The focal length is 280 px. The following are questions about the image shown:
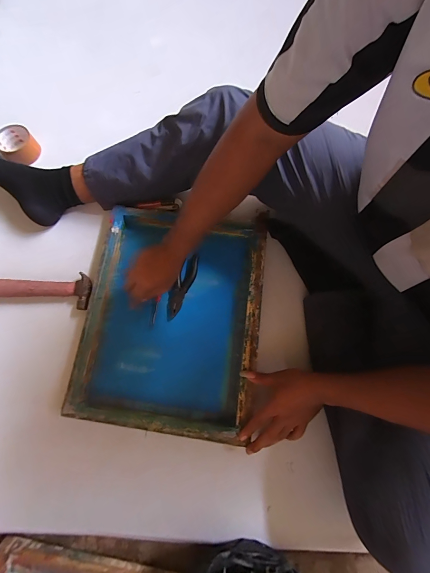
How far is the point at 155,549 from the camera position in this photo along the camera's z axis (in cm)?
52.6

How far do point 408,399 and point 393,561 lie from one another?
0.643 feet

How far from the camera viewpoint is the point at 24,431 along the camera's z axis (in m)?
0.524

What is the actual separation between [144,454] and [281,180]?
58.9 centimetres

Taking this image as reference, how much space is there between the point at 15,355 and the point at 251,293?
507 mm

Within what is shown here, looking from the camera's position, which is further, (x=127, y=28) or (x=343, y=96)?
(x=127, y=28)

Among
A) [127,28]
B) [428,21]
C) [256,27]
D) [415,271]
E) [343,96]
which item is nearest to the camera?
[428,21]

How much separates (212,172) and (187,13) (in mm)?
1000

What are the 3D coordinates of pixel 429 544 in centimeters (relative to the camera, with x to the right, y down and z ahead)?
(26.1, 31.5, 35.1)

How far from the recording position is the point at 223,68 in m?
1.198

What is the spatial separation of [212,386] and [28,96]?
1.060m

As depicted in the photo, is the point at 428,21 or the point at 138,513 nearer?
the point at 428,21

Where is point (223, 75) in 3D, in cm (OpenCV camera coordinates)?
(3.7, -94.9, 122.0)

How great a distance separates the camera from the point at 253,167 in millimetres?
422

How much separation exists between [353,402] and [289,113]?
0.405m

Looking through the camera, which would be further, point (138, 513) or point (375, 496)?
point (138, 513)

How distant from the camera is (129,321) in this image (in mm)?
586

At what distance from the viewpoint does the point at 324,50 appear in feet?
0.873

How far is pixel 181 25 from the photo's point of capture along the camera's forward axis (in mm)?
999

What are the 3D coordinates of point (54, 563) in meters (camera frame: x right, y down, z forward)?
(-0.279, 0.480, 0.486)

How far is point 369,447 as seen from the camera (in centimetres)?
40.8

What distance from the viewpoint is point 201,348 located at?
0.595 m

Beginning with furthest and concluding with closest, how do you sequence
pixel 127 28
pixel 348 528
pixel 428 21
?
pixel 127 28, pixel 348 528, pixel 428 21
